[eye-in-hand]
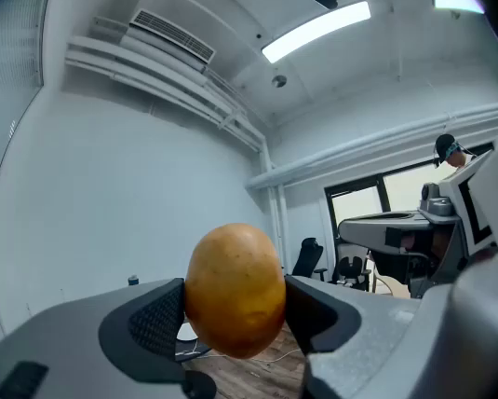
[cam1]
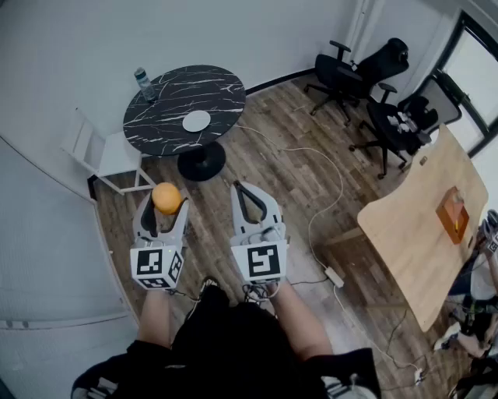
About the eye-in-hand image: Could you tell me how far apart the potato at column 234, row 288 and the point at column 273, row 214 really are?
Around 234.2 centimeters, point to point.
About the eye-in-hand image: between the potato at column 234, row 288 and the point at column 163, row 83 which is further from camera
The point at column 163, row 83 is the more distant one.
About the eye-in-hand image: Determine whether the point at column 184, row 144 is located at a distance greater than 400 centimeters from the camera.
No
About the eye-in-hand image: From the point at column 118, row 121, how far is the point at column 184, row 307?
Close to 179.5 centimeters.
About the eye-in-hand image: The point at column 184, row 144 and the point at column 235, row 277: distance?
I'd say 188.4 centimeters.
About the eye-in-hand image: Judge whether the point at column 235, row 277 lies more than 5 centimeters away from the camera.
Yes
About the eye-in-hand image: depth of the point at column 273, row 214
About 235.7 centimeters from the camera.
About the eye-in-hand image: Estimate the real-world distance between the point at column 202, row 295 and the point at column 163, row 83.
I'd say 185.3 centimeters.
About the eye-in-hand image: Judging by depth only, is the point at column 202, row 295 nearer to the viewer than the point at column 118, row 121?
Yes
